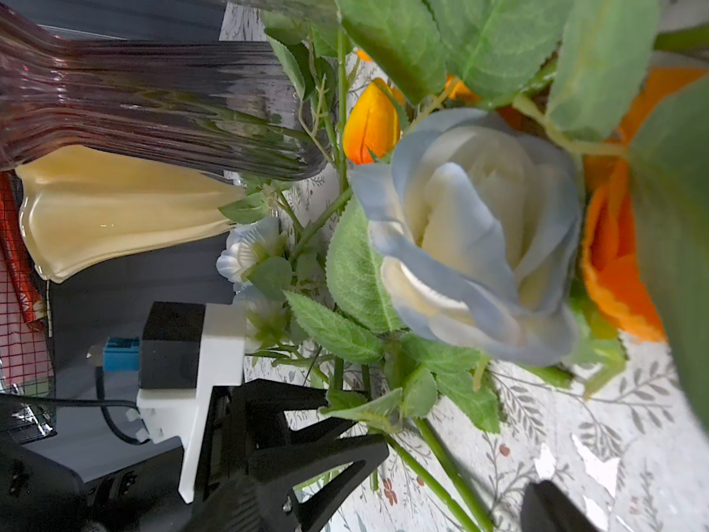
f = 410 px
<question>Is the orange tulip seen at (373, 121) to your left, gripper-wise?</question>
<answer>Yes</answer>
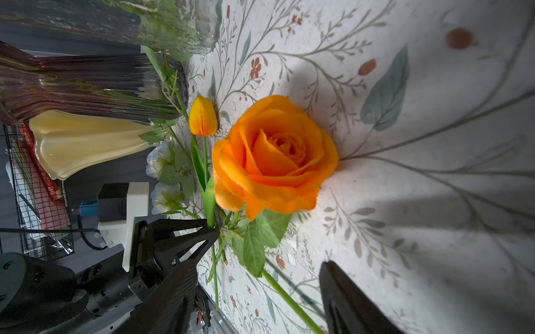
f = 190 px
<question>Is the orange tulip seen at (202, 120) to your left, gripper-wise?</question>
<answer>Yes</answer>
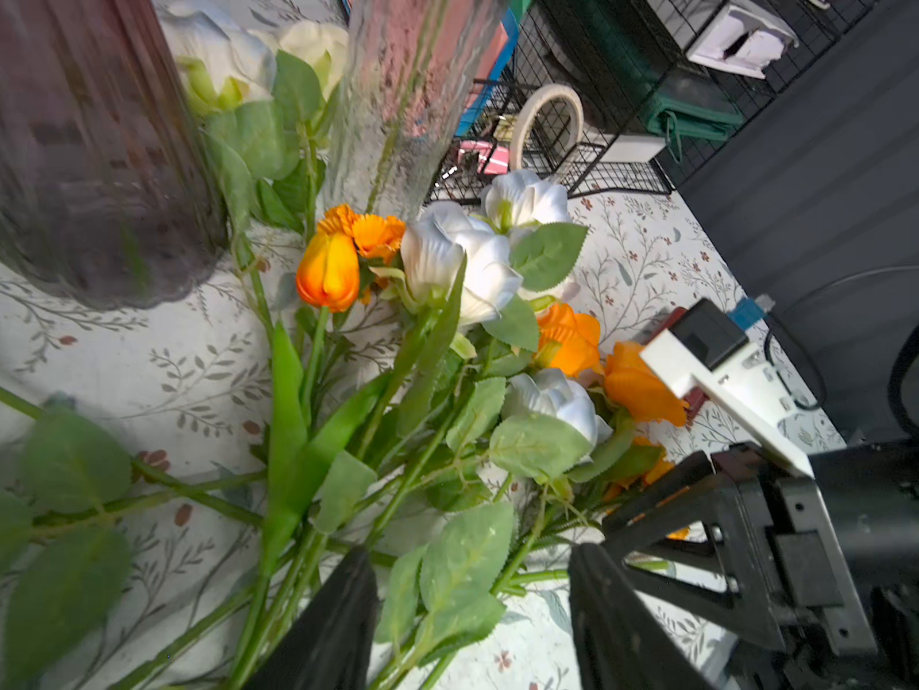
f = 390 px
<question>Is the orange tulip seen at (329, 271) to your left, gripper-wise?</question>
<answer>Yes</answer>
